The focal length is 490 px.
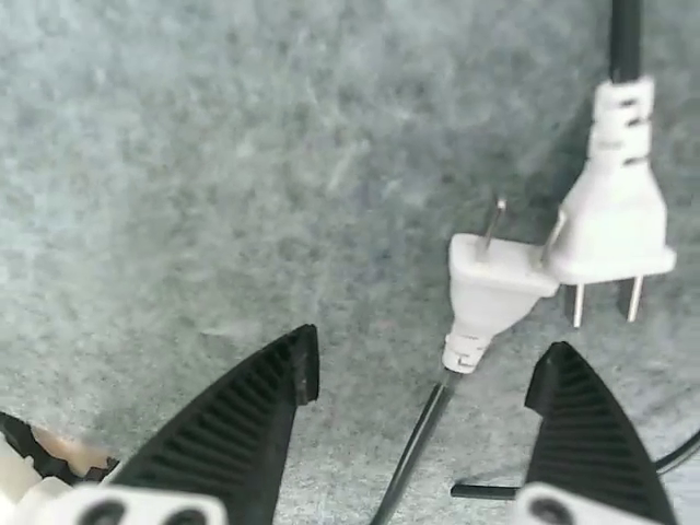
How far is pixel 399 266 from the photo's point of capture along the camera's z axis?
0.13m

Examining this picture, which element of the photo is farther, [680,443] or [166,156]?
[680,443]

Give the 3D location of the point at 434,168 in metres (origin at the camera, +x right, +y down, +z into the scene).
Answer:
(0.018, -0.022, 0.117)

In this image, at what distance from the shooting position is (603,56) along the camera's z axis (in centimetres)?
10.1

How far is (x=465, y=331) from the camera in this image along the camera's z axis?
0.14 meters

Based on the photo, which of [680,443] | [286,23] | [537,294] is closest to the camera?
[286,23]

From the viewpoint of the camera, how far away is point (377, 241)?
0.13 metres

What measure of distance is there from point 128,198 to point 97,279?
30 mm

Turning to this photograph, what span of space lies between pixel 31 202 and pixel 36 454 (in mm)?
112

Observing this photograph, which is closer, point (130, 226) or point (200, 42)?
point (200, 42)

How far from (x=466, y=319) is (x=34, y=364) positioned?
14.2 cm

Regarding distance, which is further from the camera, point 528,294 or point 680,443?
point 680,443

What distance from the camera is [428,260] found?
5.07 inches

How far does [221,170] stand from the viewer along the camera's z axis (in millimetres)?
120

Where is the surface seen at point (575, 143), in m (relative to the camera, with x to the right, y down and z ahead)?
(0.048, -0.027, 0.111)

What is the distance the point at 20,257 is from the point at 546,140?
5.69 inches

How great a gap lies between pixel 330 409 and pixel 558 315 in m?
0.08

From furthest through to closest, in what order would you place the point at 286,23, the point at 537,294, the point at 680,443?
1. the point at 680,443
2. the point at 537,294
3. the point at 286,23

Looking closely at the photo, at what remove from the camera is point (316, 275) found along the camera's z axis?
0.434ft

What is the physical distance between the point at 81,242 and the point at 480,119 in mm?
109

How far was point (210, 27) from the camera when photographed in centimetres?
10.4

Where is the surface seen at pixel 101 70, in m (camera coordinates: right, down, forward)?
(-0.058, -0.043, 0.111)

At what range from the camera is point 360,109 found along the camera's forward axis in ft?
0.36
